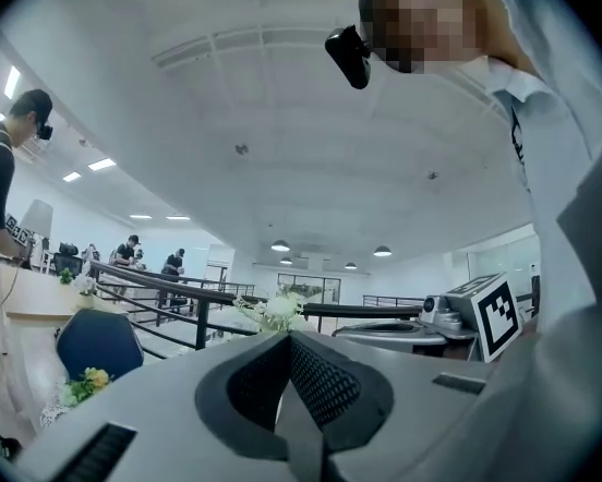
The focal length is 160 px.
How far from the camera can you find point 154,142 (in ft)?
5.125

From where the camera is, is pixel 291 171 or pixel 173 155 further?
pixel 291 171

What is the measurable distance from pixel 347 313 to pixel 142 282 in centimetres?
158.7

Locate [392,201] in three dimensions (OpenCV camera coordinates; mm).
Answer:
(2517, -1114, 4211)

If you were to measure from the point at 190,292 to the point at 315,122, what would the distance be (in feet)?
9.502

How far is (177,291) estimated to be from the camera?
97.3 centimetres

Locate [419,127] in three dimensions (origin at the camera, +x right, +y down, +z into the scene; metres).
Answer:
(1.967, -1.900, 2.110)

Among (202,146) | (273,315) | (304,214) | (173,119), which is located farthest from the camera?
(304,214)

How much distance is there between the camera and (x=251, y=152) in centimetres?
304.8

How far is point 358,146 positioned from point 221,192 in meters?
3.086

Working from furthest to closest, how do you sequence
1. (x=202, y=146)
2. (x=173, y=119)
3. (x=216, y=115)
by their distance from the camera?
(x=202, y=146)
(x=216, y=115)
(x=173, y=119)

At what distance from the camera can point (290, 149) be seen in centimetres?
300.1

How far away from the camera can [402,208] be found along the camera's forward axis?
14.713 feet

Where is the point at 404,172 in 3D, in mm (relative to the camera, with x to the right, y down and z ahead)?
(2272, -1514, 3194)

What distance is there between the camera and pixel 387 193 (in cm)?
395.3

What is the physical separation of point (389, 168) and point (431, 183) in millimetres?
1216

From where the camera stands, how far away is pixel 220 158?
10.259 feet

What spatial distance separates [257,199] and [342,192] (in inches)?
95.58

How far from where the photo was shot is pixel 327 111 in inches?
85.73

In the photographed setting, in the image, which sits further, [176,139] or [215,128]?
[215,128]

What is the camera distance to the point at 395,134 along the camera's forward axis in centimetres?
237.3

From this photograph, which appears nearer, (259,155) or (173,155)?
(173,155)

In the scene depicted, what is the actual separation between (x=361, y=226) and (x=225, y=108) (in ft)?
17.079
